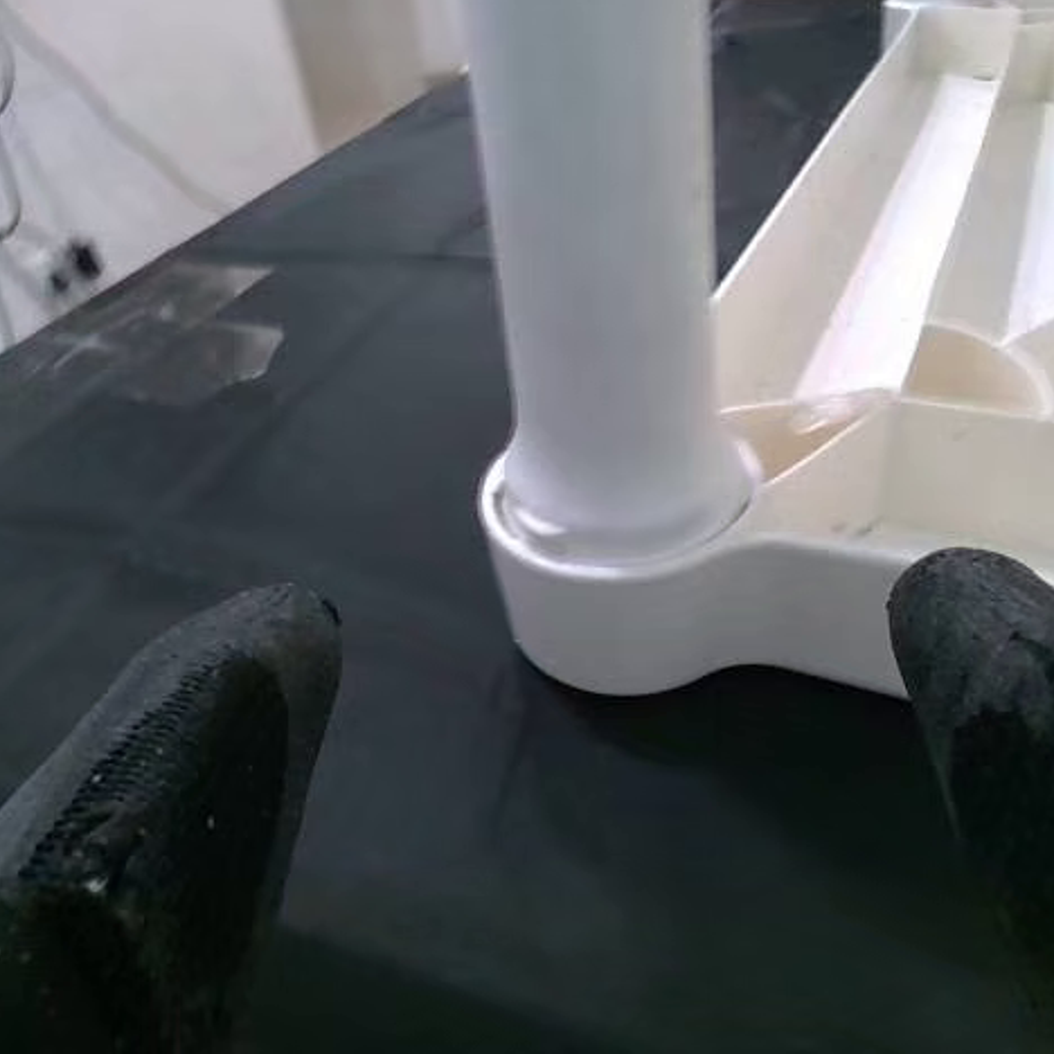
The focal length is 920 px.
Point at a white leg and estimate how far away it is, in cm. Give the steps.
Location: (622, 469)
Edges: (498, 271), (713, 256)
Span in the image = sqrt((713 - 498)^2 + (271 - 256)^2) = 216 px
Real span: about 4.3 cm
Distance from the camera = focal length * real span / span in the image = 920 * 4.3 / 216 = 18.3 cm
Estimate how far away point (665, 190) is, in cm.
16.5
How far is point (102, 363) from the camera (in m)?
0.462
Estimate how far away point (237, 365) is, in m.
0.444
